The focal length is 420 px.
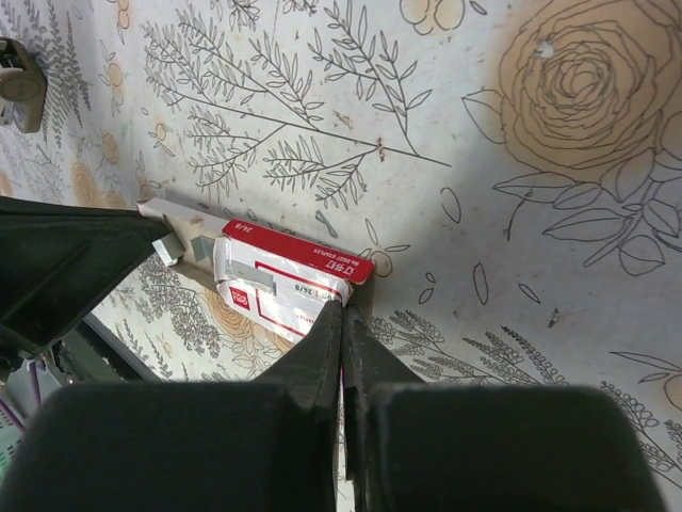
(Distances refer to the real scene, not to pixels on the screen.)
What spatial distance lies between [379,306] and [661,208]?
86 mm

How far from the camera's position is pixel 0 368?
18.3 cm

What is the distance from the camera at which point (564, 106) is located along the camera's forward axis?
9.6cm

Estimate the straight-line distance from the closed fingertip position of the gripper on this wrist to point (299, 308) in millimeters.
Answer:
19

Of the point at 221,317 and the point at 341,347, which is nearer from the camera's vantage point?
the point at 341,347

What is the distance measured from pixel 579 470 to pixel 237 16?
0.17m

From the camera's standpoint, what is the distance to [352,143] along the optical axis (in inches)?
5.32

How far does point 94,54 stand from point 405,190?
0.634 ft

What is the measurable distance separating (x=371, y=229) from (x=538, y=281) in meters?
0.05

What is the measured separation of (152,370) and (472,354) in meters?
0.25

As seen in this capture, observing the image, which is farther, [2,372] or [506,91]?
[2,372]

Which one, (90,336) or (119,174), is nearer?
(119,174)

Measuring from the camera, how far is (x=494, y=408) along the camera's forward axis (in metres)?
0.03

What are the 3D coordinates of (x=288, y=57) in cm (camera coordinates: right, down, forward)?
(-1.9, -6.9, 14.0)

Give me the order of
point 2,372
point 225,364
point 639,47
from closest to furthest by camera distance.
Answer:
point 639,47 → point 2,372 → point 225,364

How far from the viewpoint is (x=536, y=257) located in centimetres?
11.0

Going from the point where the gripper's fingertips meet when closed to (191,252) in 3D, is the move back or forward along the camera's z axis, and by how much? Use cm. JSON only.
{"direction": "forward", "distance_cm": 5.1}

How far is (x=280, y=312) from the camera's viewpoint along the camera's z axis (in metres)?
0.17

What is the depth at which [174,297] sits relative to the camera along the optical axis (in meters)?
0.24

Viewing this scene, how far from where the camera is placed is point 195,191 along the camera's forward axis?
19.7 centimetres

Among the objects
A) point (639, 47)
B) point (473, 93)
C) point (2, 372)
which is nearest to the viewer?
point (639, 47)

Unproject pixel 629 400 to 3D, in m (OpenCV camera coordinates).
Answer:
(0.074, 0.036, 0.107)

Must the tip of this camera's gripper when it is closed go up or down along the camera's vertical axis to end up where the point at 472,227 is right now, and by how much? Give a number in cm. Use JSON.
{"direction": "up", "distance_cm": 2.8}

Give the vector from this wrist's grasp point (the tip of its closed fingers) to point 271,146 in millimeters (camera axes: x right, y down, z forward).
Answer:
(-27, -62, 8)

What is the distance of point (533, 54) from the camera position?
97 mm

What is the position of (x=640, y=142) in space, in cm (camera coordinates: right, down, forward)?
(6.4, -2.6, 8.9)

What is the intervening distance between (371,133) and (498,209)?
0.04 metres
